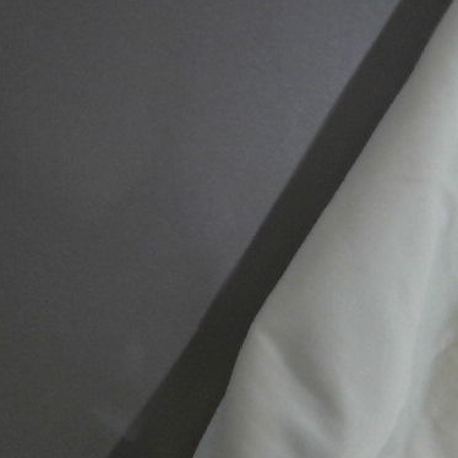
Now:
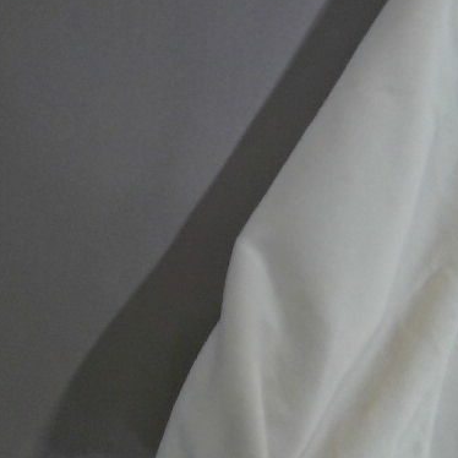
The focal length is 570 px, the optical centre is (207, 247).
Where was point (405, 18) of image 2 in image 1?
[425, 110]
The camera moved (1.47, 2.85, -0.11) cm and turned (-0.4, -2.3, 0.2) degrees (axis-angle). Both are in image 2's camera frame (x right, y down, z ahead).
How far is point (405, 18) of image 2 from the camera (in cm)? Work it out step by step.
In image 1: (425, 110)
Lens distortion: small
With the camera's turn undone = (425, 110) rotated by (0.4, 2.3, -0.2) degrees = (452, 103)
Parallax in y = 103 - 18 = 85 px
Pixels from centre = 103 - 247 = -144 px
Depth = (focal length · move down - pixels from centre · move ahead) / parallax = (570 · 2.85 - (-144) · (-0.11)) / 85 = (1624.5 - 15.84) / 85 = 1608.66 / 85 = 18.9 cm
